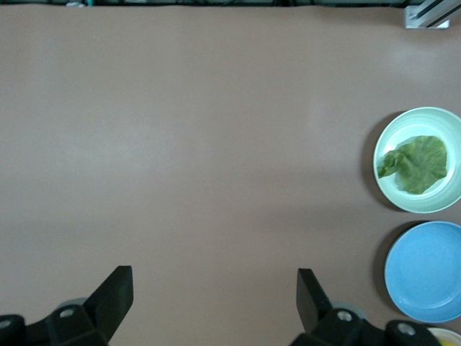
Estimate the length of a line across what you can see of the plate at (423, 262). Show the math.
Real size ≈ 18.8 cm
Edges: (422, 223), (422, 321)
Size in pixels = 321 - 223 = 98 px
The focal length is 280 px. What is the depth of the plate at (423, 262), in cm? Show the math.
Distance = focal length × real size / size in pixels = 280 × 18.8 / 98 = 53.7 cm
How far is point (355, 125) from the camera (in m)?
0.536
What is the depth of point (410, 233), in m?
0.531
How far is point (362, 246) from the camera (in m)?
0.546
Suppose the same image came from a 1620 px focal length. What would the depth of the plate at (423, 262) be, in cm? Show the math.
Distance = focal length × real size / size in pixels = 1620 × 18.8 / 98 = 310.8 cm
